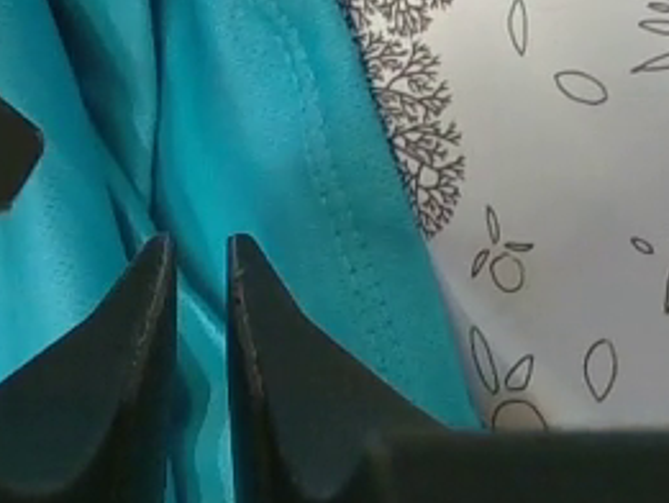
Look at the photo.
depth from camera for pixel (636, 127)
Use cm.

Relative to the camera, pixel (636, 127) sits at a depth of 13.3 cm.

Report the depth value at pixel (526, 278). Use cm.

Pixel (526, 278) has a depth from the camera of 14.9 cm.

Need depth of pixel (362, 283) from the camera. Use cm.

Pixel (362, 283) is at a depth of 16.5 cm.

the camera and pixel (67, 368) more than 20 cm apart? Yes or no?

No

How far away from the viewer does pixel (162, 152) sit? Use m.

Seen from the camera, pixel (162, 152) lies at a depth of 0.188 m.

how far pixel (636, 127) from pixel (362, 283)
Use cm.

The distance separating pixel (636, 127) and pixel (362, 283) is roughly 5.1 cm.

